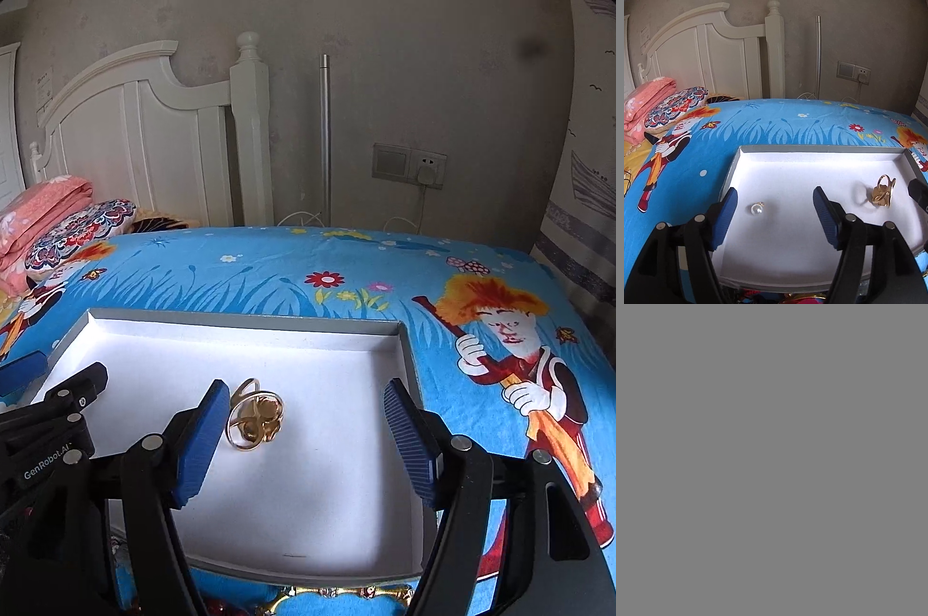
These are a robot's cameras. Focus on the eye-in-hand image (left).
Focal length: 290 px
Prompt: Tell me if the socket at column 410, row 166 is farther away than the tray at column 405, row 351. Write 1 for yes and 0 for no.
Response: 1

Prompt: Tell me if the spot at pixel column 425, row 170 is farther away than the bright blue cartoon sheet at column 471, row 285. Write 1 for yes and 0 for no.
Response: 1

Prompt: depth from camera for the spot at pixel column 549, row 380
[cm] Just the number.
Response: 19.0

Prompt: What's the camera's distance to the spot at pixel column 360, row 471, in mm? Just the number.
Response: 151

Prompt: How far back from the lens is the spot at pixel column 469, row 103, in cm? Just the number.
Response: 46.2

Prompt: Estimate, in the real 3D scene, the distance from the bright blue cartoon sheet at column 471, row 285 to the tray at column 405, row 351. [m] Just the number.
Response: 0.180

